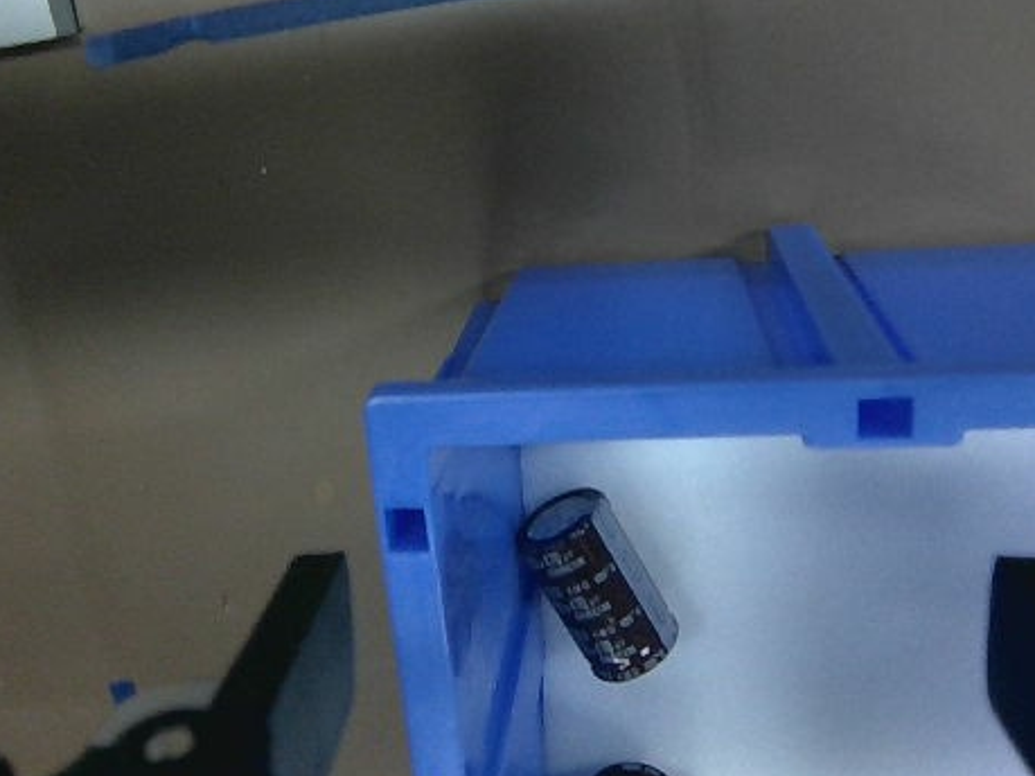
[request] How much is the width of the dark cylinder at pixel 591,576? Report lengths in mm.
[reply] 28
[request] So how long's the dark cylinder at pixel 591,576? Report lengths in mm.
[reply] 57
